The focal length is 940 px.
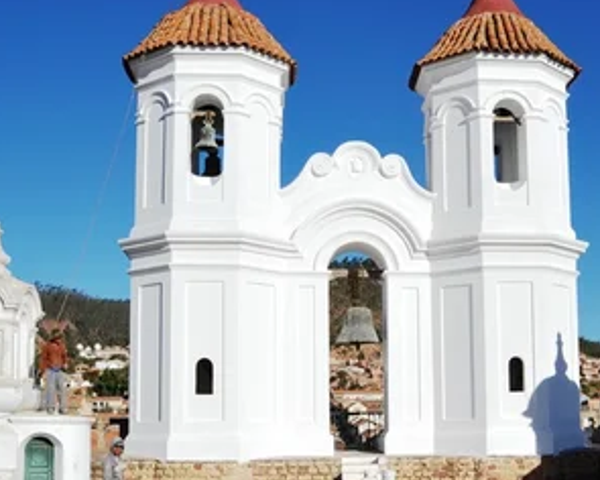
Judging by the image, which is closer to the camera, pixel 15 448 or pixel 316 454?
pixel 15 448

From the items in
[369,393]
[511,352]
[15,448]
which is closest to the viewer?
[15,448]

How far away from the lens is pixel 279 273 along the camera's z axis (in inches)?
797

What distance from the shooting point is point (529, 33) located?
20867mm

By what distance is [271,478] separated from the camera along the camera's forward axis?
18.2m

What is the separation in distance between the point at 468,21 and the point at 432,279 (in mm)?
6016

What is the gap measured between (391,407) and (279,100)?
23.6 ft

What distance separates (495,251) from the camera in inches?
765

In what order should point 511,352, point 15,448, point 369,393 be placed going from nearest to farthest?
point 15,448 → point 511,352 → point 369,393

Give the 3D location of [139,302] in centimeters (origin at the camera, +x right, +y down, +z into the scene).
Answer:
(-333, 131, 2003)

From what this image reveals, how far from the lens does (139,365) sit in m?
19.6

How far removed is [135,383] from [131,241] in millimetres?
2970

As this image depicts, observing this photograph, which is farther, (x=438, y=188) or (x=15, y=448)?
(x=438, y=188)

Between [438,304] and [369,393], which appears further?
[369,393]

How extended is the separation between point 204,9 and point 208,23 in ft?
2.89

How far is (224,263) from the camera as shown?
63.8 feet

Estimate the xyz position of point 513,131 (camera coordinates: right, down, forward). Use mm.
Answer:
(4836, -2465, 21281)

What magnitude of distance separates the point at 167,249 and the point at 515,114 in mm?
8017

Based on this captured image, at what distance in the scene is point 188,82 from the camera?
20.4 metres

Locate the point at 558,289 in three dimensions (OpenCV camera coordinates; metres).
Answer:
(5.44, 1.03, 19.50)

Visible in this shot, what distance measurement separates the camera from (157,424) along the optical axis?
18967 mm

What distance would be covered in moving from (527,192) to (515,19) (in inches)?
163

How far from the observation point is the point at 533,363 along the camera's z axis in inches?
745
